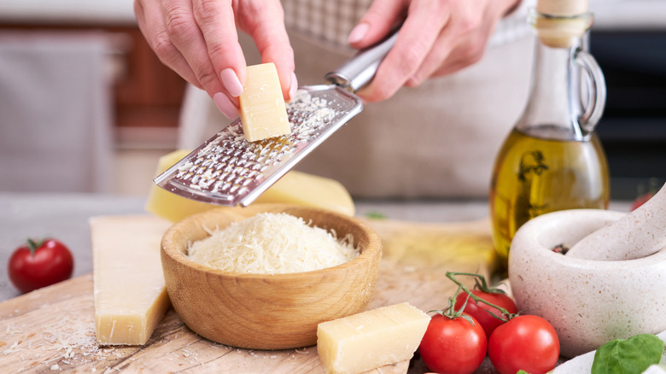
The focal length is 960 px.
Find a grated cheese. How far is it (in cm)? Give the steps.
Pixel: (271, 247)
Endpoints: (189, 247), (357, 248)
Size in pixels = sqrt((357 - 189)^2 + (248 - 247)^2) = 168 px
Real size: about 9.5 cm
Distance from the camera = focal length * real size / size in pixels = 960 * 9.5 / 168 = 54.3 cm
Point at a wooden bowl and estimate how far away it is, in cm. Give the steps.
Pixel: (267, 293)
Endpoints: (166, 288), (375, 279)
Size in pixels = sqrt((375 - 166)^2 + (288 - 279)^2) = 209 px
Real size: about 11.2 cm
Distance from the camera = focal length * real size / size in pixels = 960 * 11.2 / 209 = 51.4 cm
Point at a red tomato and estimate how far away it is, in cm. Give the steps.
Pixel: (40, 265)
Endpoints: (9, 273), (71, 255)
Size in pixels = sqrt((71 - 9)^2 + (273 - 255)^2) = 65 px
Real size: about 4.2 cm
Distance from the camera = focal length * real size / size in pixels = 960 * 4.2 / 65 = 62.0 cm
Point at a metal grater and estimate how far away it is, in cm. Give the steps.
Pixel: (273, 155)
Endpoints: (184, 196), (396, 34)
Size in pixels = sqrt((396 - 184)^2 + (196 - 34)^2) = 267 px
Real size: about 15.1 cm
Distance from the camera = focal length * real size / size in pixels = 960 * 15.1 / 267 = 54.3 cm
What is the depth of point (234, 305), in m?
0.510
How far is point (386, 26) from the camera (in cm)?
63.0
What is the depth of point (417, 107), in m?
0.882
